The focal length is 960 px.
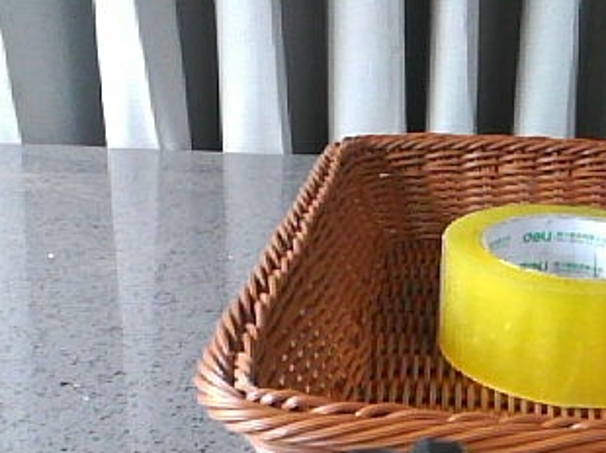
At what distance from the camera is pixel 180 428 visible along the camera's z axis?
384 millimetres

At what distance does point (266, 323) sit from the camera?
0.327 m

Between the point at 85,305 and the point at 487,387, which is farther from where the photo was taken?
the point at 85,305

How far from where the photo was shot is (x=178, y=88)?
2.604 feet

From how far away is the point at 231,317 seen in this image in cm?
32.5

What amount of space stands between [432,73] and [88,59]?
0.281 metres

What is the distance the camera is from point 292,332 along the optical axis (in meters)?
0.346

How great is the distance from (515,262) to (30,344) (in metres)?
0.227

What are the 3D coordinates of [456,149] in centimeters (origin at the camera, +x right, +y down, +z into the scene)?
(8.8, -4.4, 54.5)

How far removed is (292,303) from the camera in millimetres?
356

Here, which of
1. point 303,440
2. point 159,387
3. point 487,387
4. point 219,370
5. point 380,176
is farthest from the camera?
point 380,176

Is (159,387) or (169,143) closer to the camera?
(159,387)

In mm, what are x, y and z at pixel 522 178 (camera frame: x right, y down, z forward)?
(125, -28, 540)

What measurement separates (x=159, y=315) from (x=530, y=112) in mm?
392

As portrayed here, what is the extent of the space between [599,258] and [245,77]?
16.31 inches

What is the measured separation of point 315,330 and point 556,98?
17.44 inches

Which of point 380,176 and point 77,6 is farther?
point 77,6

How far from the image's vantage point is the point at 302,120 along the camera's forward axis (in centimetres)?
80.0

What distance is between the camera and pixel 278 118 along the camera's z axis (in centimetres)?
77.8

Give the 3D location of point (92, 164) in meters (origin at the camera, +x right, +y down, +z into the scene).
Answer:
(-0.157, -0.046, 0.753)

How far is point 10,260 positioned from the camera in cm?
56.6

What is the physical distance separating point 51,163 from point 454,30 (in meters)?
0.323

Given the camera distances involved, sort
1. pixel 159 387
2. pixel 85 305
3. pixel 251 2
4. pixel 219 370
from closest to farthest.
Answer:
pixel 219 370, pixel 159 387, pixel 85 305, pixel 251 2
